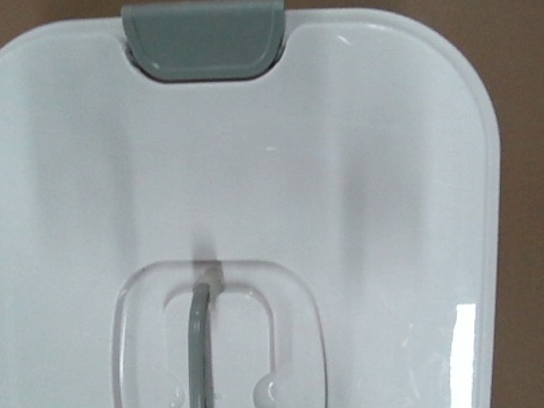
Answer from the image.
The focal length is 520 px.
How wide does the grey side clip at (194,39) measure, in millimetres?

The width across the grey side clip at (194,39) works out to 29 mm.

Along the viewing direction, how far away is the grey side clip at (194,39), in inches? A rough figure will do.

Along the camera's viewing axis, the grey side clip at (194,39) is 8 in out.

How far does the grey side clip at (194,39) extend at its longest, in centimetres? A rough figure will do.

The longest side of the grey side clip at (194,39) is approximately 6 cm.

